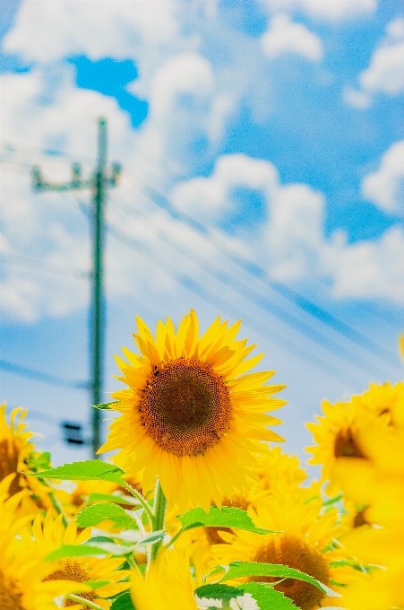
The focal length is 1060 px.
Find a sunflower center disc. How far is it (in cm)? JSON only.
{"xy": [185, 406], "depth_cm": 113.8}
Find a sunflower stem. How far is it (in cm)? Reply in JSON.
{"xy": [159, 516], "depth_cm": 100.7}
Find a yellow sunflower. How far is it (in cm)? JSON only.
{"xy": [193, 411], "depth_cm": 113.2}
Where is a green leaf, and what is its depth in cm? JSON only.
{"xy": [271, 571], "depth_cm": 95.0}
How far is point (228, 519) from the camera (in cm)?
101.1
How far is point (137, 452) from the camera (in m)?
1.083
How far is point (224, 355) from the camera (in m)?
1.088
